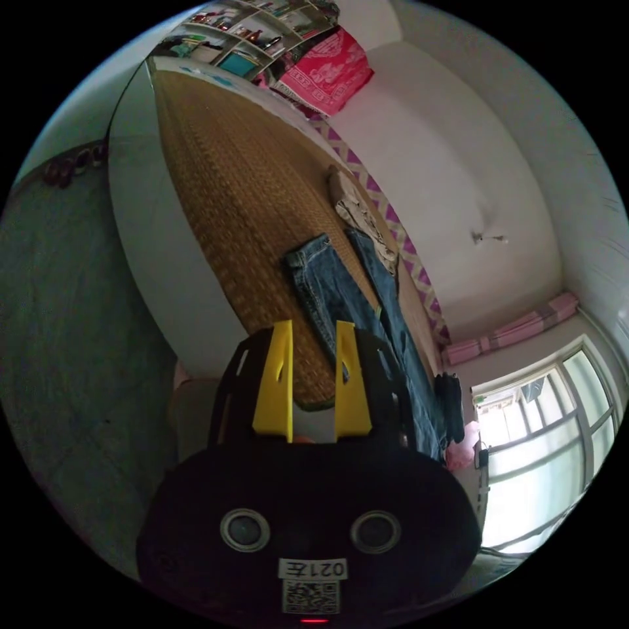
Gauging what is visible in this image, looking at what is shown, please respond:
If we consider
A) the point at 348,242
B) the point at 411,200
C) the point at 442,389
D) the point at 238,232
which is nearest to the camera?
the point at 238,232

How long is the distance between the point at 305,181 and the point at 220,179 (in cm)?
26.1

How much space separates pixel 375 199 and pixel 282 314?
6.404 ft

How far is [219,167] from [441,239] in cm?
210.6

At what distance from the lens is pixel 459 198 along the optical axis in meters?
1.294

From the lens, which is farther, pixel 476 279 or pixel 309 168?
pixel 476 279

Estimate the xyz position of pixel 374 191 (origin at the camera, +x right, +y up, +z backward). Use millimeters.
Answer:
(586, 1292, -1552)

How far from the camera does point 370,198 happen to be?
1.534 metres

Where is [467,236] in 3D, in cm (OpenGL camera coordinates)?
(159.1, 87.2, -144.1)

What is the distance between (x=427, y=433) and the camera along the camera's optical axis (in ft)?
1.709

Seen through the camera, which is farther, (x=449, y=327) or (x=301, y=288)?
(x=449, y=327)

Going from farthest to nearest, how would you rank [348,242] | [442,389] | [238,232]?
1. [442,389]
2. [348,242]
3. [238,232]

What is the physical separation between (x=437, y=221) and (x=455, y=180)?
514 mm

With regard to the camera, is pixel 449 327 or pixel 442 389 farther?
pixel 449 327

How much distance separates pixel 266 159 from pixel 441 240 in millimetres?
1991

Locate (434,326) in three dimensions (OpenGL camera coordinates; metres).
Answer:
(1.458, -0.084, -2.010)

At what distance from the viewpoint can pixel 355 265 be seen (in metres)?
0.404

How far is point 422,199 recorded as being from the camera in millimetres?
1451

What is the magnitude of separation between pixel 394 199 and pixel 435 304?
1.252 metres

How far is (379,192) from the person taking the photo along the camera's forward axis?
1.541 meters

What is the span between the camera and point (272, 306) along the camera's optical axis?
0.681 feet

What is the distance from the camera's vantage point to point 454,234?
149.6cm

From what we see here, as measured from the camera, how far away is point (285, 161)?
33.7 cm
